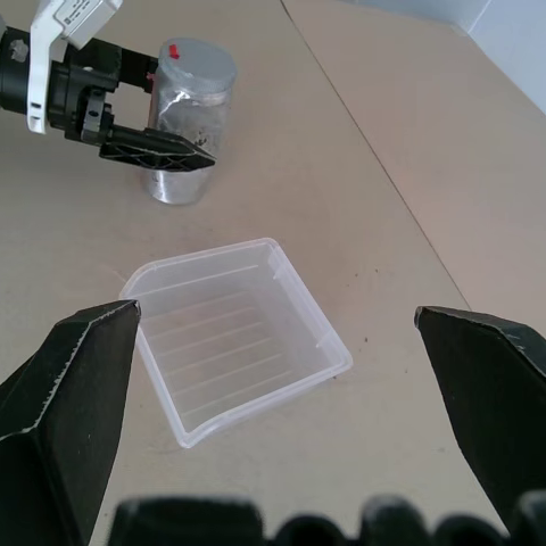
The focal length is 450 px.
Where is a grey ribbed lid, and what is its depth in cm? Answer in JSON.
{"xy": [197, 65], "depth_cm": 28.6}
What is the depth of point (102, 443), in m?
0.079
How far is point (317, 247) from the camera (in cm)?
40.1
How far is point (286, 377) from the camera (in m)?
0.317
